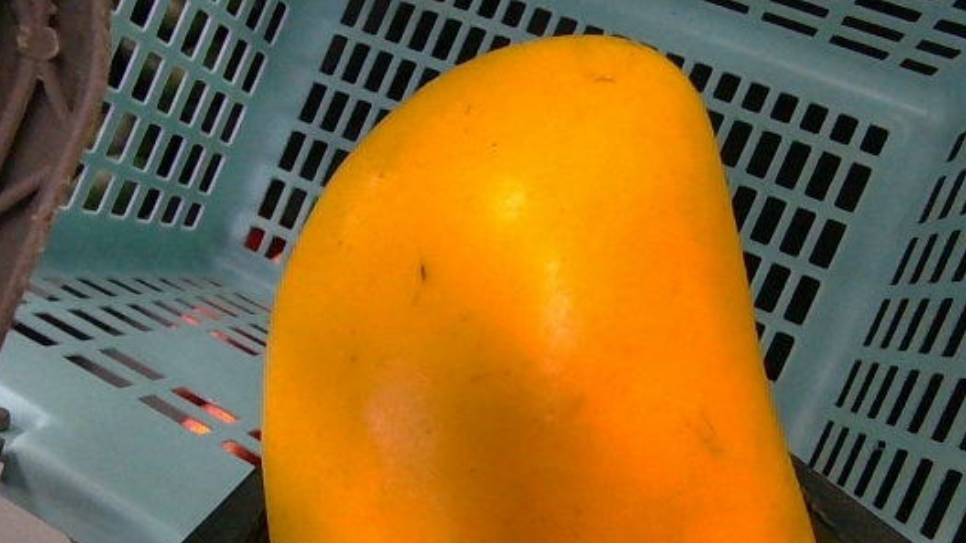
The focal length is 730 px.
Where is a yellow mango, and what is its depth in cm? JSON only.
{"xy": [538, 523], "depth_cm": 6.5}
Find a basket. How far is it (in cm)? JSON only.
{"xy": [847, 15], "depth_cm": 29.6}
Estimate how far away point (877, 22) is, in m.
0.290
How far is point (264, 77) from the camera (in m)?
0.382
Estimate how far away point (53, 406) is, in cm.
18.4
